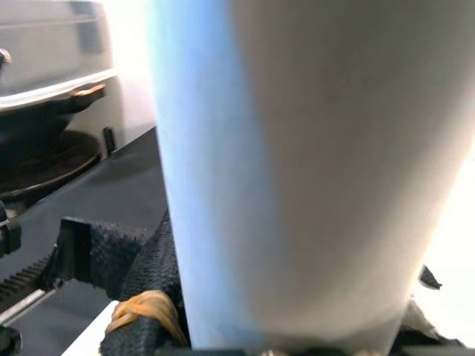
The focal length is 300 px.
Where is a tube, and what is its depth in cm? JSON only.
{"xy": [296, 170], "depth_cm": 4.4}
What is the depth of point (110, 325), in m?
0.07
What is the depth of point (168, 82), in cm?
4.6
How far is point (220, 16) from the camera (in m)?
0.04
